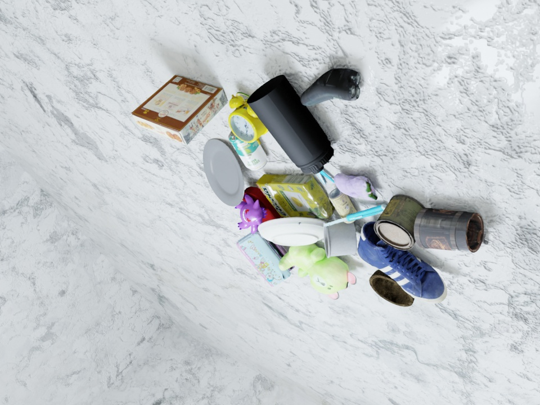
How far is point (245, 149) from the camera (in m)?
1.148
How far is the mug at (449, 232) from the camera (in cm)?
99.4
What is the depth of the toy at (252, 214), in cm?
131.8
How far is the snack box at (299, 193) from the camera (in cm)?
123.9
